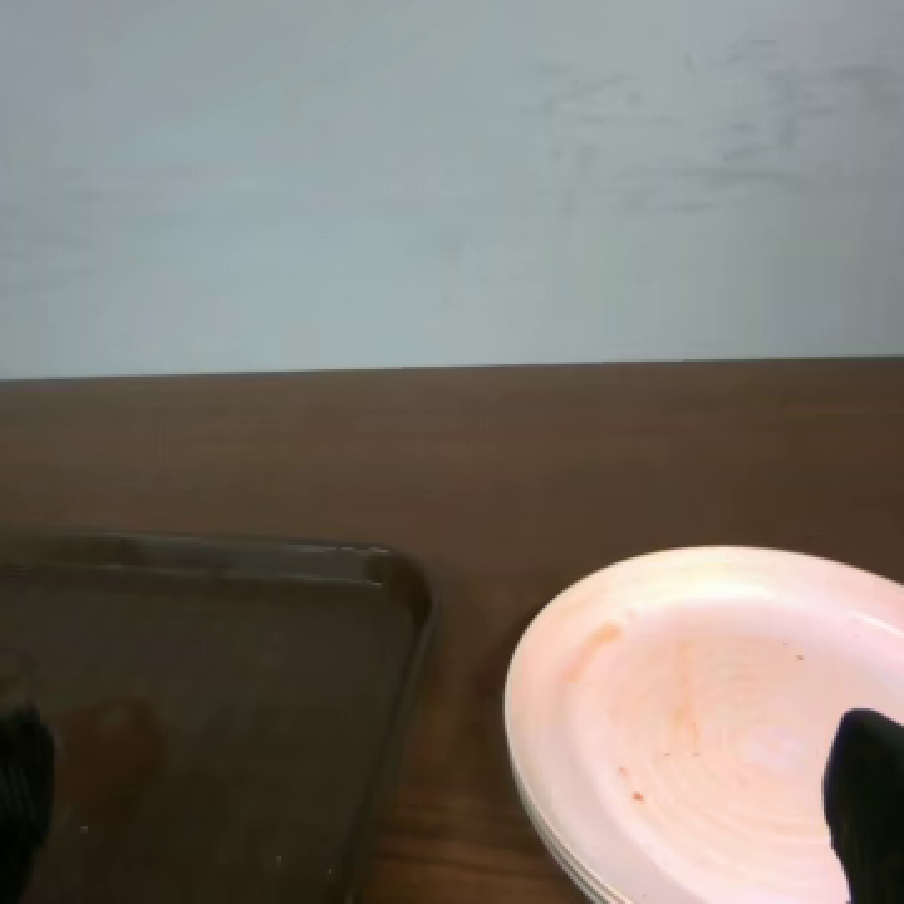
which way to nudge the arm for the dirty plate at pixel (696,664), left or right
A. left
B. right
B
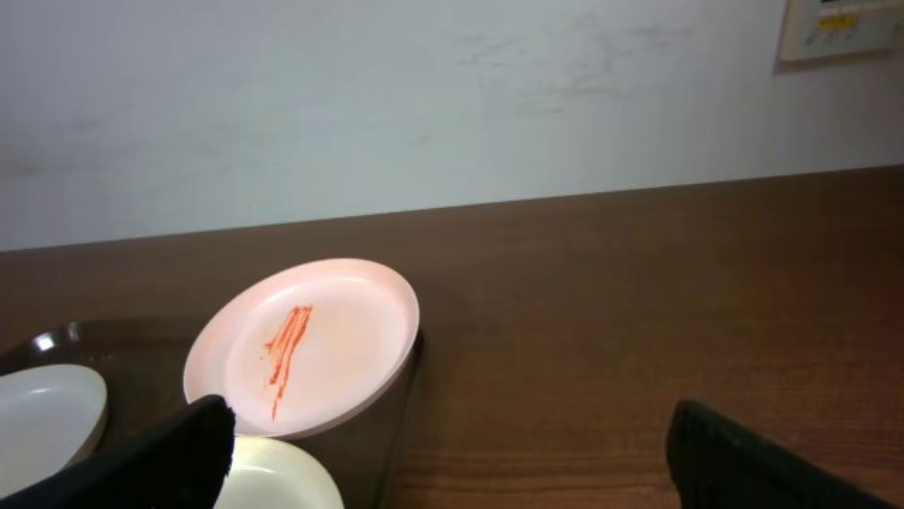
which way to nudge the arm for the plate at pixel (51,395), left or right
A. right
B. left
B
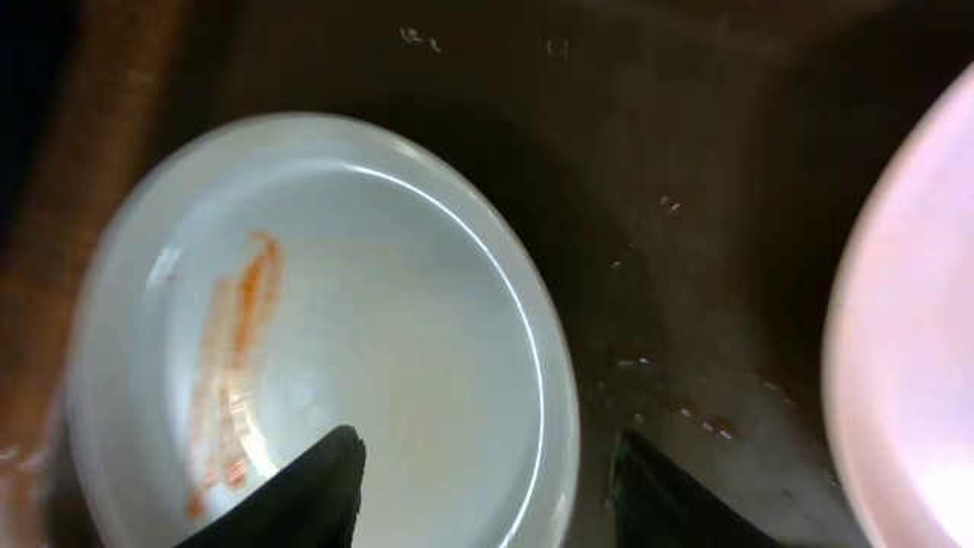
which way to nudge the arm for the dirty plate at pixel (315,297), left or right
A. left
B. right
A
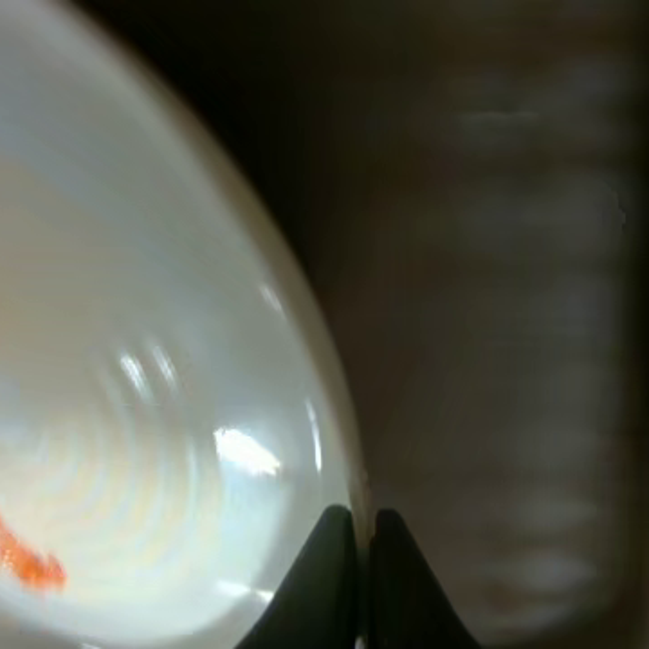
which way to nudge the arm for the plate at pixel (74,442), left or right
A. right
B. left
B
